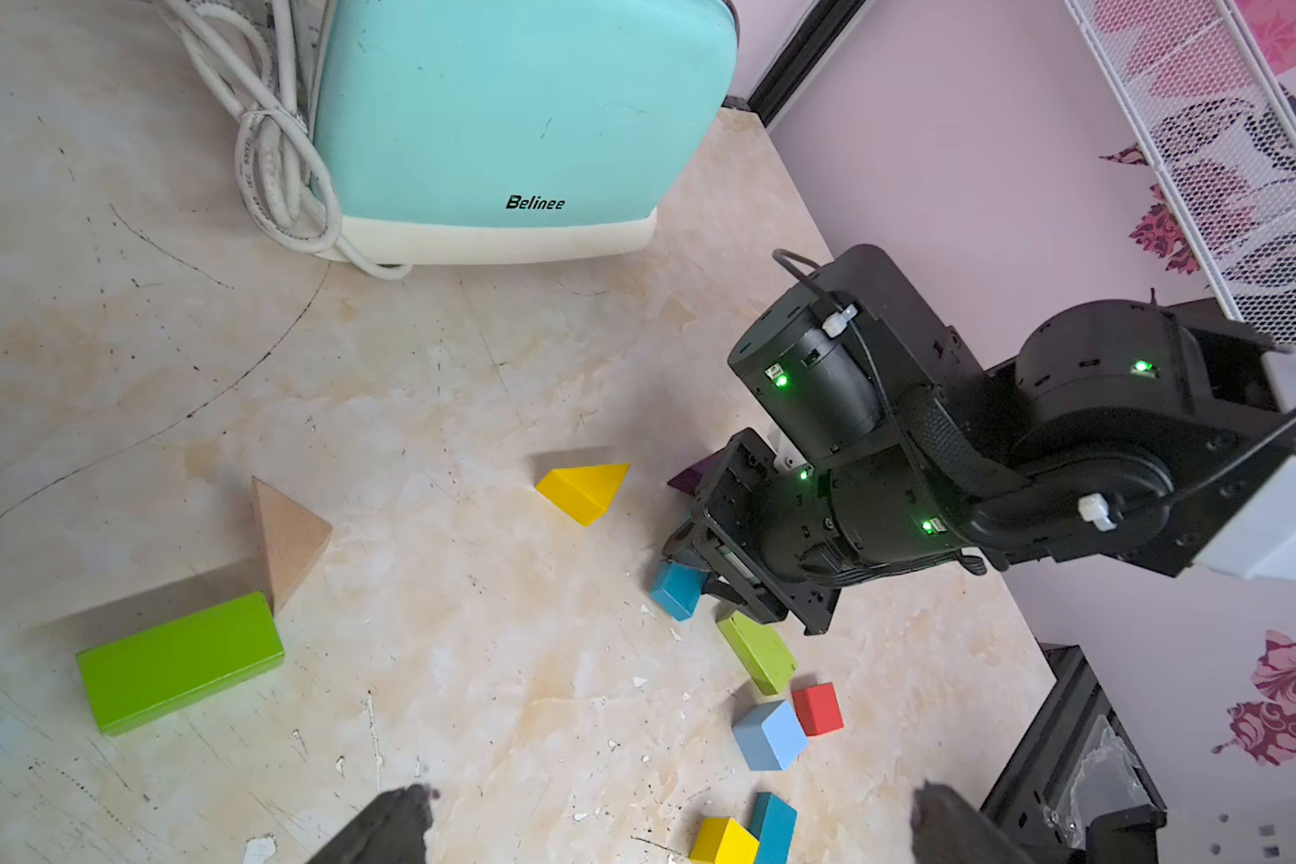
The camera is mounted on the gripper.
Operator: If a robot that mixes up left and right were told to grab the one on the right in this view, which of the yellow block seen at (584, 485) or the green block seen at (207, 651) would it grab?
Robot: the green block
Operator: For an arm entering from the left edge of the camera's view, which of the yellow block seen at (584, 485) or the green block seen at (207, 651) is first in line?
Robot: the green block
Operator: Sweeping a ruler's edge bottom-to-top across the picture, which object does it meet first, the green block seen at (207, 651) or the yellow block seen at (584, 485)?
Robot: the green block
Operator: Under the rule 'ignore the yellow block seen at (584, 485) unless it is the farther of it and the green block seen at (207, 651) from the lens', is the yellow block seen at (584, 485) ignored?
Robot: no
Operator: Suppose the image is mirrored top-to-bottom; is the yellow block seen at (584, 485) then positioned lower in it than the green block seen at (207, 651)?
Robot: yes
